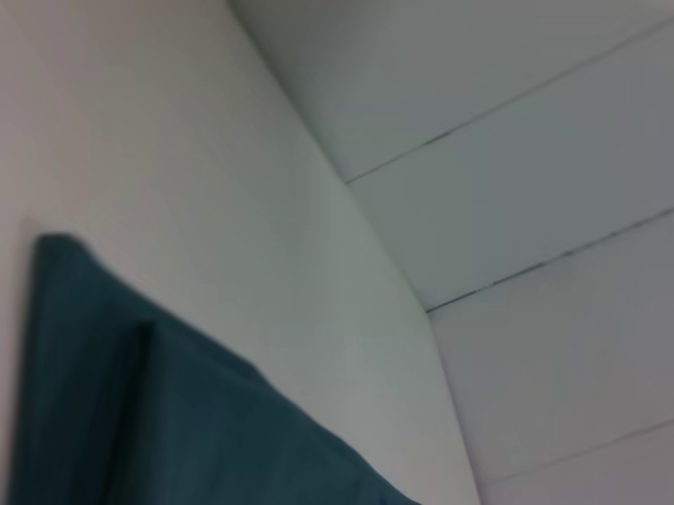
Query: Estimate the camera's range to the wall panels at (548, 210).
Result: Roughly 117.8 centimeters.
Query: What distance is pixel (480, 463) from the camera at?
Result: Roughly 108.8 centimeters.
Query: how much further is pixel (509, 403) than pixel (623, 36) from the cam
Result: Roughly 15.9 centimeters.
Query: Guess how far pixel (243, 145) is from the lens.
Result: Roughly 65.8 centimeters.
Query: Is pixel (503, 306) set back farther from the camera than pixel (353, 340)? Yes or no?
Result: Yes.
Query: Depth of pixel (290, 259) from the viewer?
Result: Roughly 64.0 centimeters.
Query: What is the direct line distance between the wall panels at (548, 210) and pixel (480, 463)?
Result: Roughly 46.5 centimeters.
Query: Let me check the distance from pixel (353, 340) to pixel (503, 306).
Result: Roughly 61.3 centimeters.
